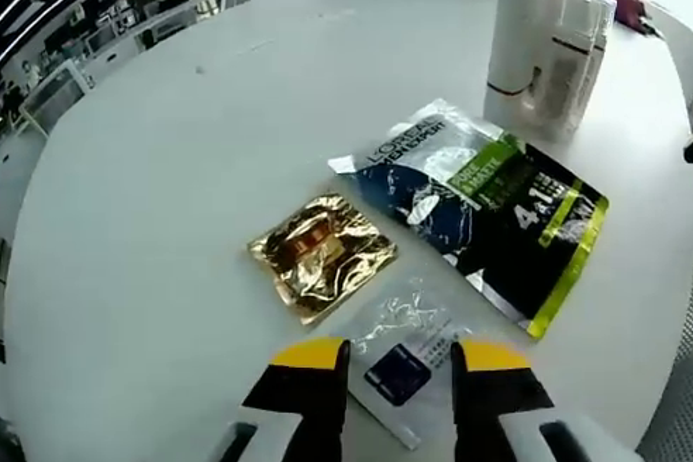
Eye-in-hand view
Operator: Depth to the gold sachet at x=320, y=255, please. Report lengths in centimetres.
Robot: 15.5 centimetres
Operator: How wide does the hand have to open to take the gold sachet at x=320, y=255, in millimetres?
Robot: 62 millimetres
